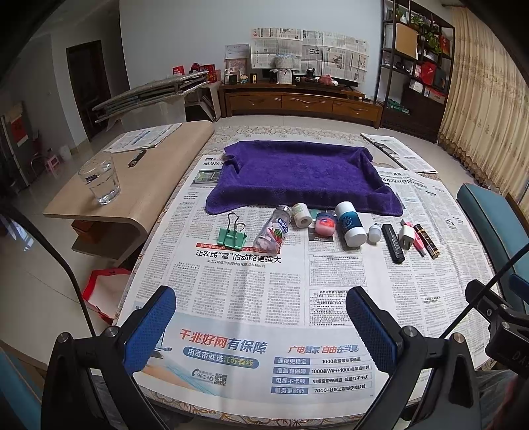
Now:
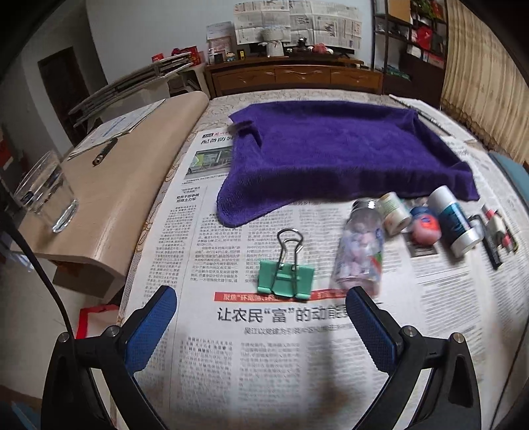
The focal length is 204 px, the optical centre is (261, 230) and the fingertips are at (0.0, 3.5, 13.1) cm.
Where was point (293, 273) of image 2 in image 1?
[234, 235]
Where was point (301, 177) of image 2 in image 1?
[251, 192]
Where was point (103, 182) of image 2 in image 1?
[136, 179]
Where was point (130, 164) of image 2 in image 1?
[157, 171]
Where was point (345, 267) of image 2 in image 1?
[260, 237]
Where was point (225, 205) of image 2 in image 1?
[210, 203]
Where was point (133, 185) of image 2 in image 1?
[156, 185]
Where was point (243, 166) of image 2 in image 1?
[222, 183]
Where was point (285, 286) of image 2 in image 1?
[230, 242]
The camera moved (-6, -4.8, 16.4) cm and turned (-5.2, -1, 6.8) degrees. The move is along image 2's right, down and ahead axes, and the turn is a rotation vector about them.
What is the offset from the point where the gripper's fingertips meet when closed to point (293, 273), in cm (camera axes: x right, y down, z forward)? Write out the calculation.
Same point in image 1: (234, 235)
Lens distortion: small
With the camera's turn undone = (234, 235) rotated by (5.2, 1, -6.8) degrees = (237, 219)
Disparity in x = 237 − 293 = -56 px
Pixels from centre = 237 − 261 = -24 px
Depth = (focal length × move right − pixels from centre × move ahead) / disparity = (204 × (-6) − (-24) × 16.4) / (-56) = (-1224 − (-393.6)) / (-56) = -830.4 / (-56) = 14.8 cm
Right of the camera = (x − centre x) × depth / focal length = (293 − 261) × 14.8 / 204 = 2.3 cm
Down from the camera = (y − centre y) × depth / focal length = (273 − 230) × 14.8 / 204 = 3.1 cm
Offset = (right, down, depth) − fingertips = (2.3, 3.1, 14.8) − (0.0, 3.5, 13.1) = (2.3, -0.4, 1.7) cm
Between the fingers? no
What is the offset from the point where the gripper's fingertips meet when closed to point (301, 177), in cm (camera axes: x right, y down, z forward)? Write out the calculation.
Same point in image 1: (251, 192)
Lens distortion: small
With the camera's turn undone = (251, 192) rotated by (5.2, 1, -6.8) degrees = (249, 174)
Disparity in x = 249 − 301 = -52 px
Pixels from centre = 249 − 261 = -12 px
Depth = (focal length × move right − pixels from centre × move ahead) / disparity = (204 × (-6) − (-12) × 16.4) / (-52) = (-1224 − (-196.8)) / (-52) = -1027.2 / (-52) = 19.8 cm
Right of the camera ≈ 4.0 cm
Down from the camera ≈ -5.4 cm
Offset = (right, down, depth) − fingertips = (4.0, -5.4, 19.8) − (0.0, 3.5, 13.1) = (4.0, -8.9, 6.7) cm
Between the fingers? no
